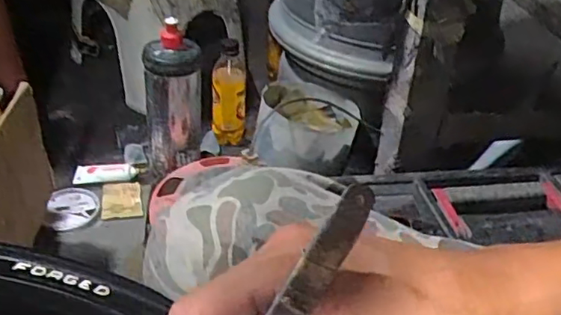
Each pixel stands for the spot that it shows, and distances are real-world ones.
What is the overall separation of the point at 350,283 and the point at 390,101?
1.727 feet

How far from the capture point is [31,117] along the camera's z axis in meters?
0.665

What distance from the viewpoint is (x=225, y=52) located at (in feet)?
2.960

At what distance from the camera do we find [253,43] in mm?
1142

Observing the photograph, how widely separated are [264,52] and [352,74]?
0.338m

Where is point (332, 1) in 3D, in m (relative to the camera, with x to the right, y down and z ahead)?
(0.059, -0.175, 0.651)

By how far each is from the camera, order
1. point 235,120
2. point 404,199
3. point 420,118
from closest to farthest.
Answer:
point 404,199 → point 420,118 → point 235,120

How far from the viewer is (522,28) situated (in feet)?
4.354

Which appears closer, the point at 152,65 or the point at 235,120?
the point at 152,65

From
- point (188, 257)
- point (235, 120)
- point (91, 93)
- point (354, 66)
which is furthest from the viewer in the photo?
point (91, 93)

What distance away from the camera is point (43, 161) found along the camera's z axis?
2.273 ft

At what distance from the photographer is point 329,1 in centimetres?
65.2

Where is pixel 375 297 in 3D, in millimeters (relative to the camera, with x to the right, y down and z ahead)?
(34, 49, 203)

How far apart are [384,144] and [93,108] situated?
1.952 ft

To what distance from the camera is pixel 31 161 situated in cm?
65.7

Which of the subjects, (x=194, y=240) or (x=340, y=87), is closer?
(x=194, y=240)

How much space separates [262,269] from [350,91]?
27.46 inches

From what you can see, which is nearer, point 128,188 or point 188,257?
point 188,257

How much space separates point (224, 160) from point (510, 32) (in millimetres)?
826

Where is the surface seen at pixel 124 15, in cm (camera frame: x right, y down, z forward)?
(-26.2, -23.9, 97.2)

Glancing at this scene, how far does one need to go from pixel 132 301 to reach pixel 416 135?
0.476m

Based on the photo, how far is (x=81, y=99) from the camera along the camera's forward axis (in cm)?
108.4

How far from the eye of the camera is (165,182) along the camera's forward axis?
77.7cm
